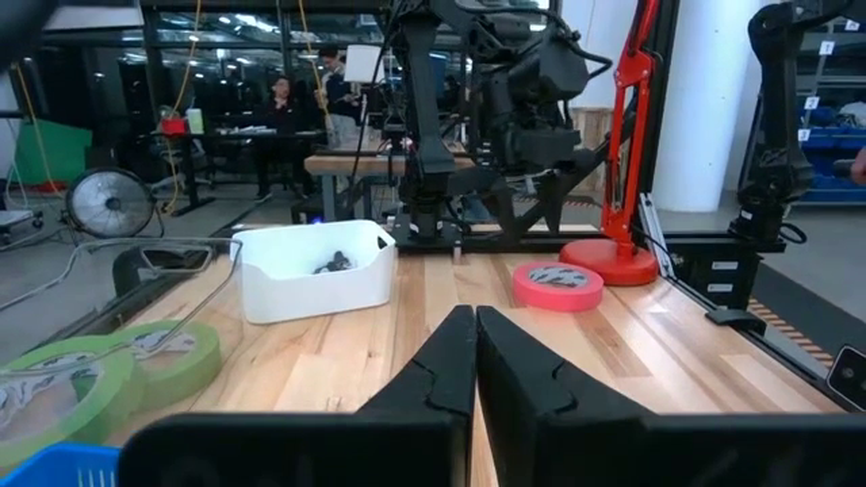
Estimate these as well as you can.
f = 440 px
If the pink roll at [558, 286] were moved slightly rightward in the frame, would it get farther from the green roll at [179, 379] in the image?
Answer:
yes
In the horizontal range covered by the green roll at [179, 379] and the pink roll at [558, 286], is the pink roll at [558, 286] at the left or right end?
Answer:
right
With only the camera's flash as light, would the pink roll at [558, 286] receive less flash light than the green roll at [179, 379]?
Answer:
yes
